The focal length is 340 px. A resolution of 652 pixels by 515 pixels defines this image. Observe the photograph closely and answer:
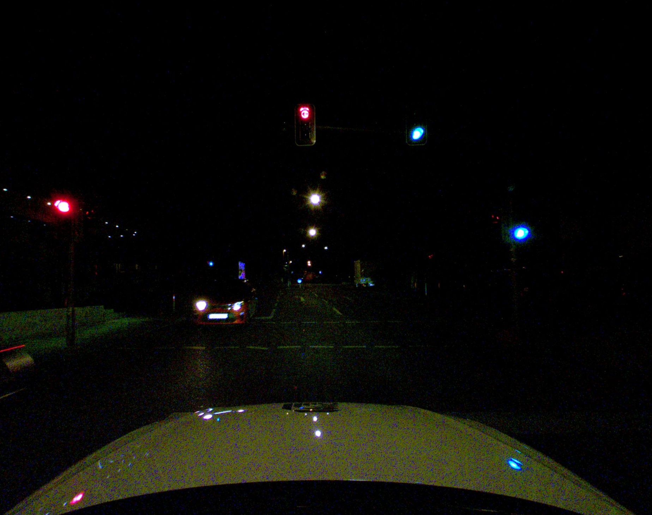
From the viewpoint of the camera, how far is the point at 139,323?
10.5 m

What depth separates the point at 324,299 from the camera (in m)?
22.0

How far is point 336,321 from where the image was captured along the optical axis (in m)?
11.4

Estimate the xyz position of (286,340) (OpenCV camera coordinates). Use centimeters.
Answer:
(-92, 193, 792)

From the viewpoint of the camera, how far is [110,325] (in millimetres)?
9908

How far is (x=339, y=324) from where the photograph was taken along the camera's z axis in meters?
10.5

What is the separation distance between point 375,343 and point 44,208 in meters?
8.37

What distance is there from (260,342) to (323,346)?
62.1 inches

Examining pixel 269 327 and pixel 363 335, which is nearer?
pixel 363 335

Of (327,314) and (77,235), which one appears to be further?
(327,314)

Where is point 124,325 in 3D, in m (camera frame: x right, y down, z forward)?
(-6.10, 2.03, 9.96)

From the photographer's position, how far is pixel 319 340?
792 centimetres

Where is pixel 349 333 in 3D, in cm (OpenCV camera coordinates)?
(61, 197, 896)

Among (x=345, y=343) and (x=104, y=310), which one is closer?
(x=345, y=343)

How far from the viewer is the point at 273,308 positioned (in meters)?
16.1

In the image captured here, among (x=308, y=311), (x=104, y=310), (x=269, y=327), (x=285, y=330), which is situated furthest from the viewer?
(x=308, y=311)

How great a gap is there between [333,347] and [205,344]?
291 cm

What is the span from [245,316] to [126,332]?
323cm

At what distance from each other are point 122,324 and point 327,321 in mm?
6435

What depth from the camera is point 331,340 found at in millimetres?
7971

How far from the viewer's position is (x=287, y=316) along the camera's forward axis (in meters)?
13.0

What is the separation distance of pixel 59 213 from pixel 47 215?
0.44m

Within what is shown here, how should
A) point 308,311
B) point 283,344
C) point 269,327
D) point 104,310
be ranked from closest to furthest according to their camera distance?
1. point 283,344
2. point 269,327
3. point 104,310
4. point 308,311
